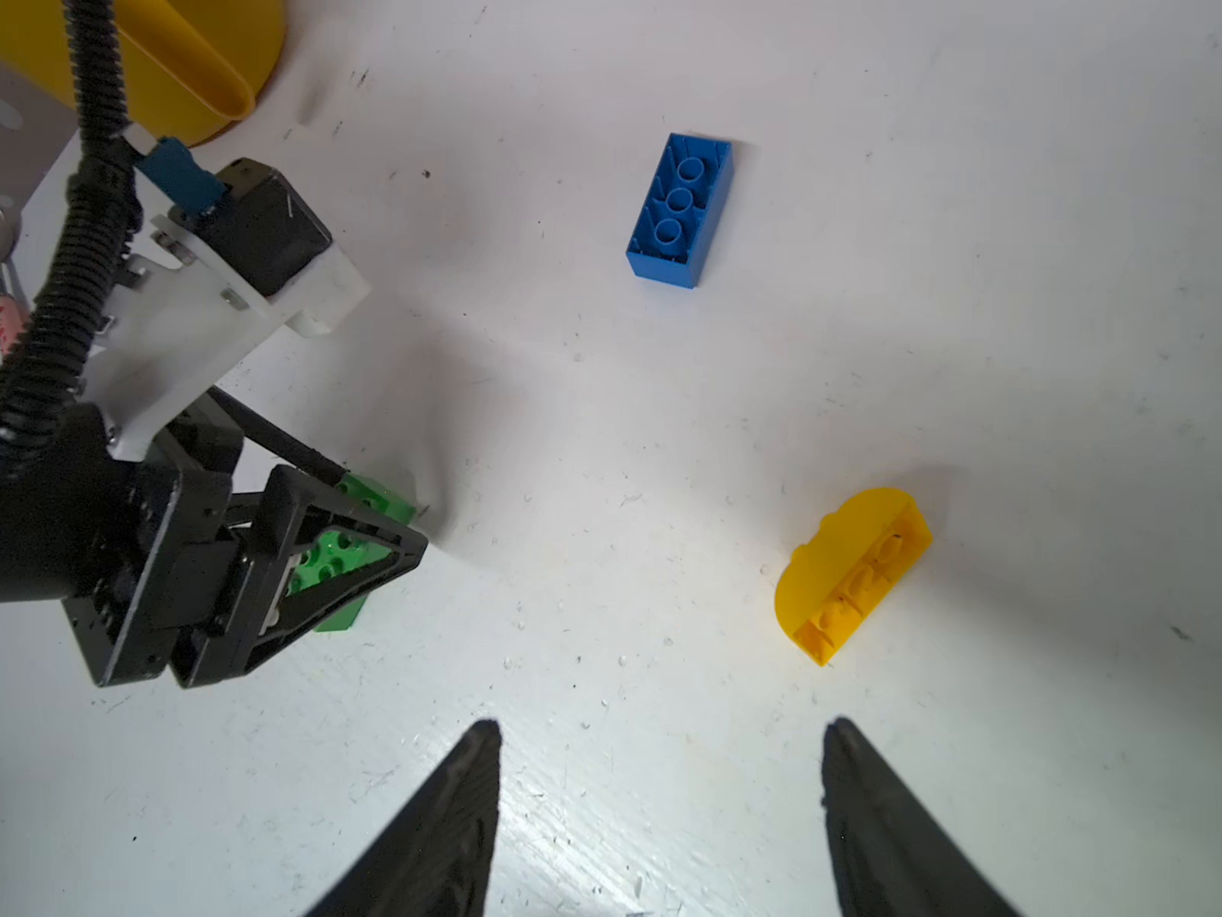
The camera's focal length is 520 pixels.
Estimate the actual length of the yellow half-round brick. Measure in centimeters. Number only.
6.3
Estimate how far from the lens the yellow half-round brick is. Measure in centimeters. Number only.
18.3
